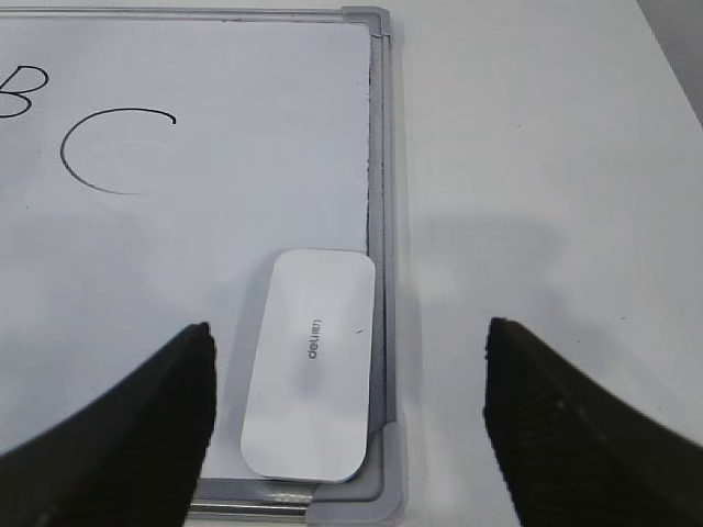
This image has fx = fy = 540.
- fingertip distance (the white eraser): 16.2 cm
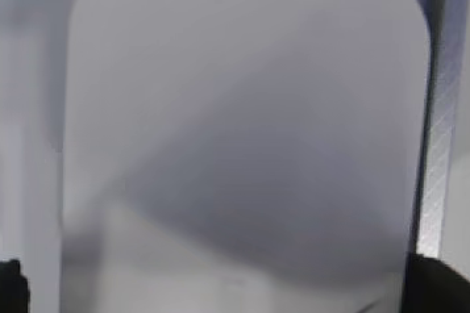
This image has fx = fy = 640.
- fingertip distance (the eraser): 1.9 cm
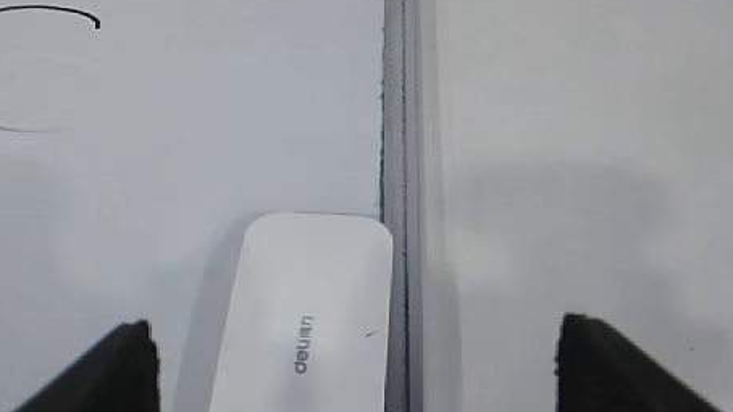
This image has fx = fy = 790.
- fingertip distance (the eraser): 16.2 cm
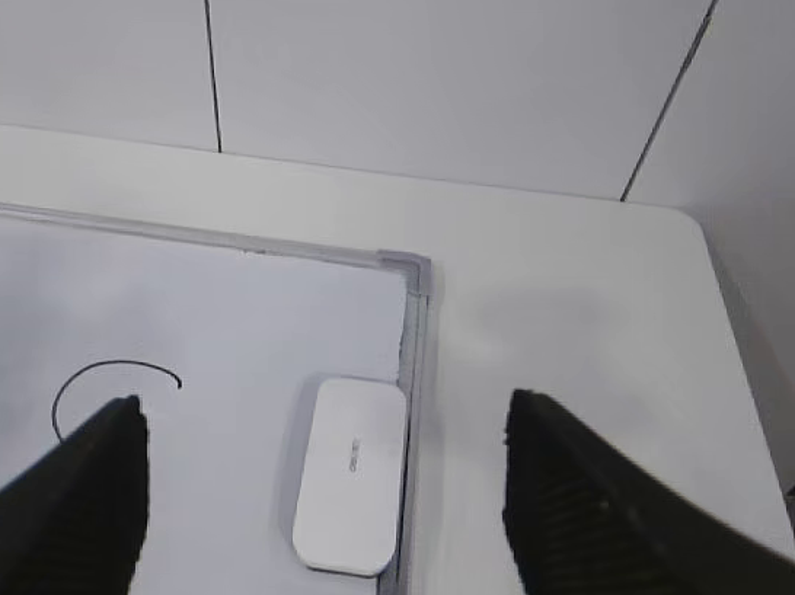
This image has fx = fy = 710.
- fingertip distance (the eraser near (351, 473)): 33.7 cm
